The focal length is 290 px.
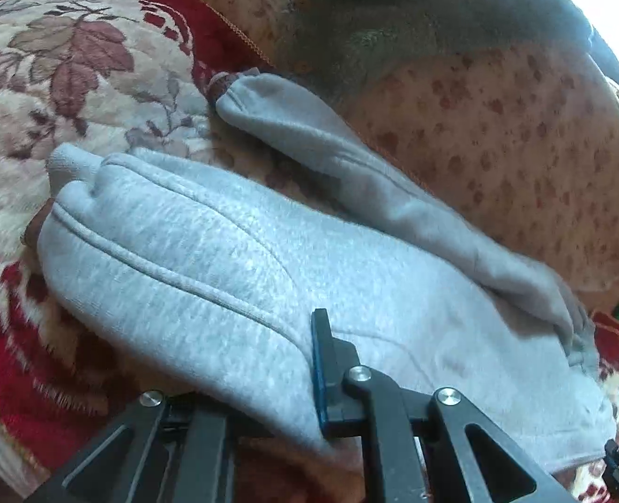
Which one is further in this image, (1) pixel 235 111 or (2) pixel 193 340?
(1) pixel 235 111

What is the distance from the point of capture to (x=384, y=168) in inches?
11.48

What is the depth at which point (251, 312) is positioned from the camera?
87mm

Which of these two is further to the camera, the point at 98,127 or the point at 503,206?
the point at 503,206

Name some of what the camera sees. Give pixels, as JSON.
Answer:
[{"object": "grey pants", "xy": [264, 274]}]

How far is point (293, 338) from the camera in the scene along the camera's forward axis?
91 millimetres

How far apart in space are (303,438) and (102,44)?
34.9 centimetres

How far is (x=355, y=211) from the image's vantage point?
0.294m

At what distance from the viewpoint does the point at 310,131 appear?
0.885 ft

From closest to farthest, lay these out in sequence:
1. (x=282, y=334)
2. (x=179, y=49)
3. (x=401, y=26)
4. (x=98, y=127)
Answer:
(x=282, y=334), (x=98, y=127), (x=179, y=49), (x=401, y=26)

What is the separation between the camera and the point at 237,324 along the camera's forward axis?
0.083 metres

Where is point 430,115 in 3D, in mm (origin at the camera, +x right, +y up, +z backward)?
(185, 202, -373)

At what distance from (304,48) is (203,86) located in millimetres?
151

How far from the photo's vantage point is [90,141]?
0.610 ft

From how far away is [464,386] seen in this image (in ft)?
0.573

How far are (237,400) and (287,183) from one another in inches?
9.47

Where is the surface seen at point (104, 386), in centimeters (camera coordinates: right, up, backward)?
(-10.0, -6.8, -10.4)
